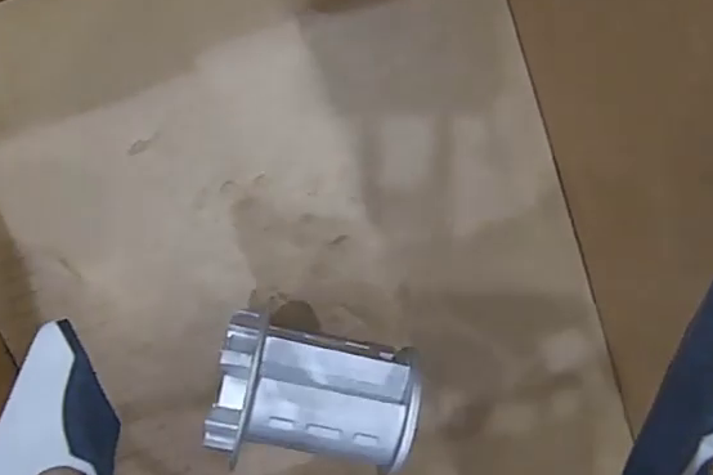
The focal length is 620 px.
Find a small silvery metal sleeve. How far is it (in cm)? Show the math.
Pixel: (312, 404)
Endpoints: (221, 378), (417, 423)
Size in the image = sqrt((417 - 221)^2 + (423 - 378)^2) = 201 px
Actual size: about 6.2 cm
Depth = focal length * actual size / size in the image = 620 * 6.2 / 201 = 19.1 cm
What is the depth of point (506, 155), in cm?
22.4
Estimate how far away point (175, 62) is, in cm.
21.5
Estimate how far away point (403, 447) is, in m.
0.20
